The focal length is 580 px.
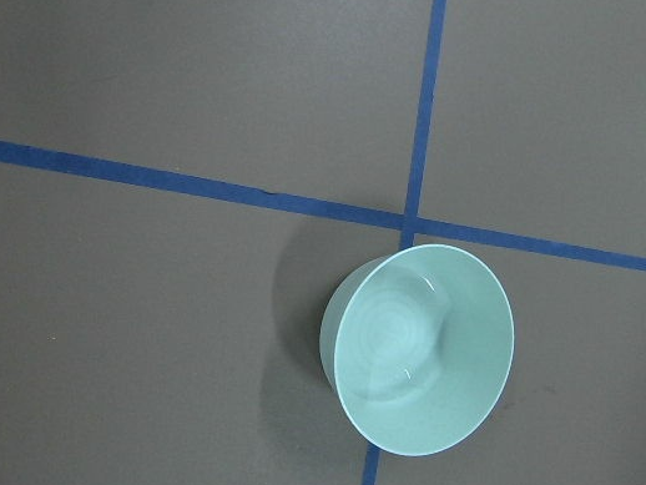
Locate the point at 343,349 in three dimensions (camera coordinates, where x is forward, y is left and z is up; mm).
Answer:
(346, -12, -64)

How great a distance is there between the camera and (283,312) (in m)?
0.34

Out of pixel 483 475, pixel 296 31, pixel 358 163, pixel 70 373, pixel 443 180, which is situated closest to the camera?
pixel 70 373

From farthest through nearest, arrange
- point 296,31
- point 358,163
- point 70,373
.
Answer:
point 358,163, point 296,31, point 70,373

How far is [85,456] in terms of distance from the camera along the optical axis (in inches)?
11.68

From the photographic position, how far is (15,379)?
281mm

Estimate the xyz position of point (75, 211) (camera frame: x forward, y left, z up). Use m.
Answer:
(0.287, 0.124, 0.016)

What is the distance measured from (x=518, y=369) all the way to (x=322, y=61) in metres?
0.25

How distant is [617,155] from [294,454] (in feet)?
1.03

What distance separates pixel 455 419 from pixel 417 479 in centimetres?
6.3

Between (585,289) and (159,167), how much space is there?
0.31 metres

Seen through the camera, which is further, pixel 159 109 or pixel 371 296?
pixel 371 296

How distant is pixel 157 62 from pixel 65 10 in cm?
4.9

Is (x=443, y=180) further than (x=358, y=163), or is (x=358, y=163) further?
(x=443, y=180)

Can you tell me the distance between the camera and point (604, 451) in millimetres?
448

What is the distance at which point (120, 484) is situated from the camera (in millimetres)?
305

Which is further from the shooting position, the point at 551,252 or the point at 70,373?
the point at 551,252

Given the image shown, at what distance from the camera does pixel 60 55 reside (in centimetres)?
27.9

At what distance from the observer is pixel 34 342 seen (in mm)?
283

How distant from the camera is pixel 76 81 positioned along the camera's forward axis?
11.14 inches

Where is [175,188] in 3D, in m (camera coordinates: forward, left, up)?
(0.305, 0.078, 0.028)

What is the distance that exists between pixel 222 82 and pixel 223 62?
11 millimetres

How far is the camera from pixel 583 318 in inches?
16.91
